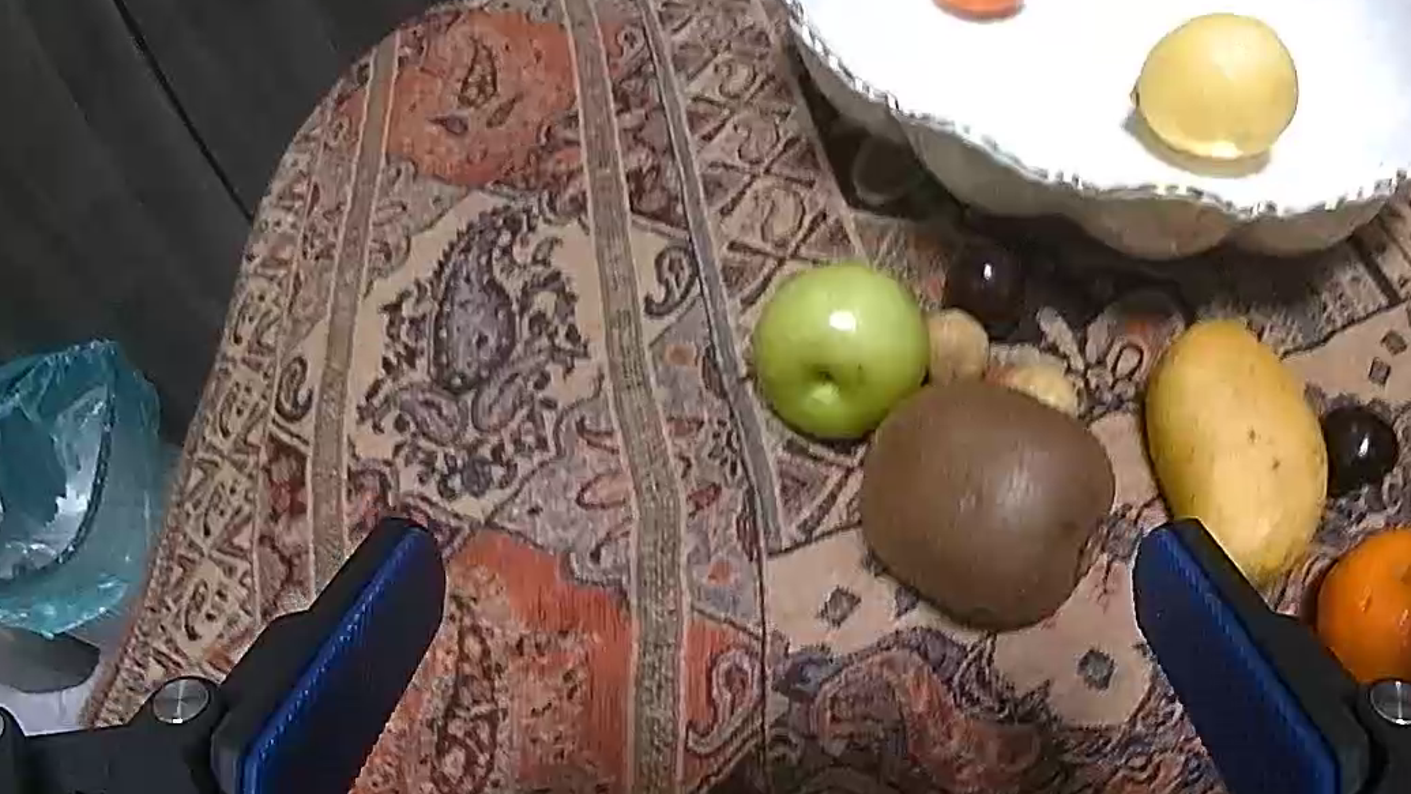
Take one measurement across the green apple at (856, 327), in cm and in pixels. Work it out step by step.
Actual span ~ 4.9 cm
Edges: (769, 409), (903, 284)
Span in pixels = sqrt((903 - 769)**2 + (409 - 284)**2) = 183 px
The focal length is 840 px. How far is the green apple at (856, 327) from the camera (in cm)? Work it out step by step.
Depth = focal length * actual span / span in pixels = 840 * 4.9 / 183 = 22.5 cm
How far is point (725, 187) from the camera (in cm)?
30.5
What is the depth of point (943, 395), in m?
0.20
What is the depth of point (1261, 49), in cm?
25.3
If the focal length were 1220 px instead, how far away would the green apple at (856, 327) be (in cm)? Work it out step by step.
Depth = focal length * actual span / span in pixels = 1220 * 4.9 / 183 = 32.7 cm
